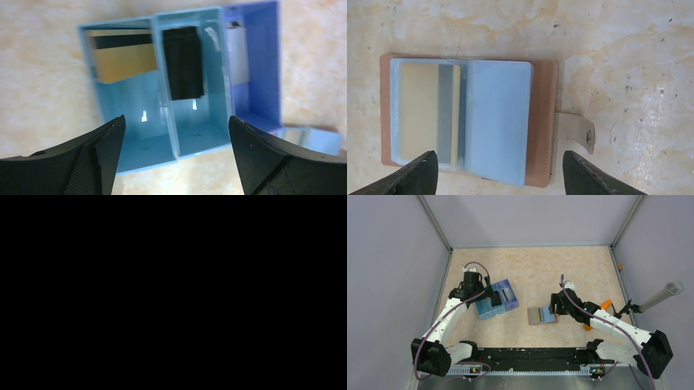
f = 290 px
The arm's lateral step to align the jaws with the brown card holder located at (546, 121) is 3.5 cm right.
Along the camera's viewing axis, the yellow-gold credit card located at (425, 111) is 25.0 cm out.
With the gripper as reference, the yellow-gold credit card located at (425, 111) sits to the left.
The light blue card located at (498, 121) is located 8.4 cm from the end effector's fingertips.
Seen from the camera, the brown card holder located at (546, 121) lies at a depth of 23.1 cm.
